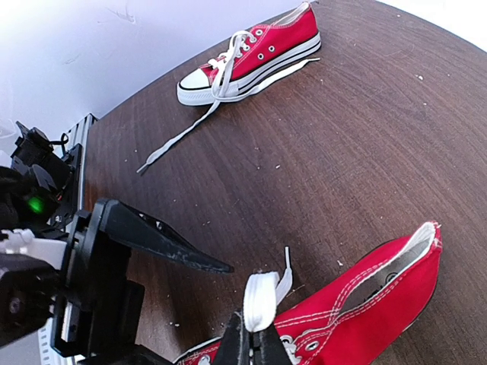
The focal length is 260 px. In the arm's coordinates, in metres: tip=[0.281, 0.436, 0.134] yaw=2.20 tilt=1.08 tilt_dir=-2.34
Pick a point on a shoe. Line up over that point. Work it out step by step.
Shoe: at (348, 322)
Spot straight below the gripper: (296, 330)
Error right in the image: about 0.041 m
Error up in the image: about -0.001 m
Image right, in the arm's axes = (cos(yaw), sin(yaw)) = (cos(2.20), sin(2.20)) = (-0.589, 0.808)
Image up, in the arm's axes = (-sin(yaw), cos(yaw)) = (-0.808, -0.589)
Move = error right * image right + error up * image up = 0.041 * (-0.589, 0.808) + (-0.001) * (-0.808, -0.589) = (-0.023, 0.034) m
Goal = tip + move = (0.281, 0.436) + (-0.023, 0.034) = (0.258, 0.470) m
Length of the move = sqrt((-0.023)^2 + 0.034^2) = 0.041 m
Lined up before the move (within 0.02 m)? 0.041 >= 0.02, so no
